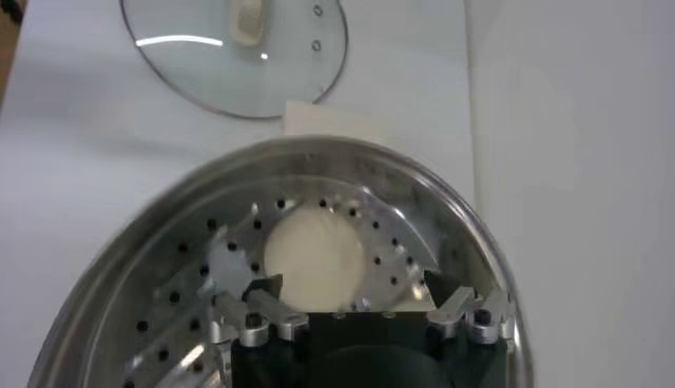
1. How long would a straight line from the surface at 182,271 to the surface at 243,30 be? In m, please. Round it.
Around 0.32 metres.
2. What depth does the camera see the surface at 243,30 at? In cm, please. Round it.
Around 42 centimetres.
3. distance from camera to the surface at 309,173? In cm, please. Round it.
Around 26 centimetres.
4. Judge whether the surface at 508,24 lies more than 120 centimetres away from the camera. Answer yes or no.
No.
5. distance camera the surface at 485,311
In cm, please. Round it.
Around 16 centimetres.
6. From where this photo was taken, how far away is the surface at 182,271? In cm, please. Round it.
Around 24 centimetres.
